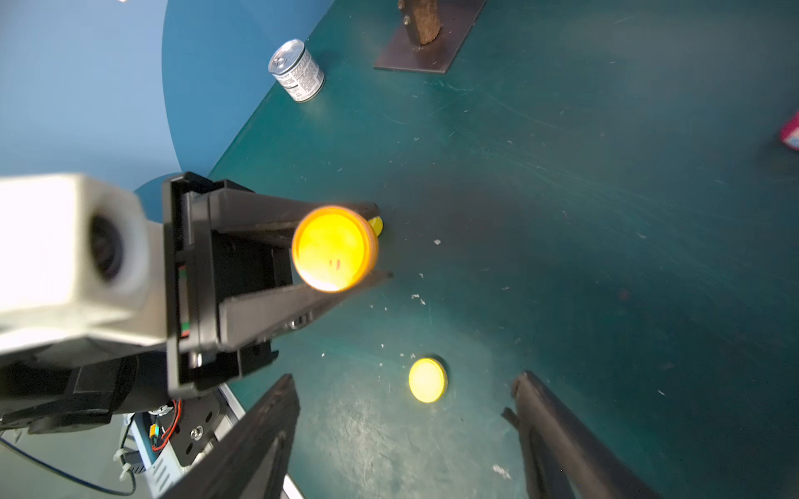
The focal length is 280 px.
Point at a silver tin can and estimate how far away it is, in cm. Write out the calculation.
Location: (295, 70)
Opposite edges: (281, 85), (312, 58)
Apparent span = √((312 − 281)² + (85 − 58)²) = 41 px
Physical span ≈ 7.0 cm
Distance from the camera = focal length × physical span / apparent span = 280 × 7.0 / 41 = 47.8 cm
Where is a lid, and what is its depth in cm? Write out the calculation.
Location: (334, 245)
Opposite edges: (301, 277), (364, 219)
Apparent span = √((364 − 301)² + (277 − 219)²) = 86 px
Physical span ≈ 3.4 cm
Distance from the camera = focal length × physical span / apparent span = 280 × 3.4 / 86 = 11.1 cm
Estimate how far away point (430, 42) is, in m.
0.449
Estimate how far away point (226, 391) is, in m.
0.348
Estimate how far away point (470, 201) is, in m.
0.319
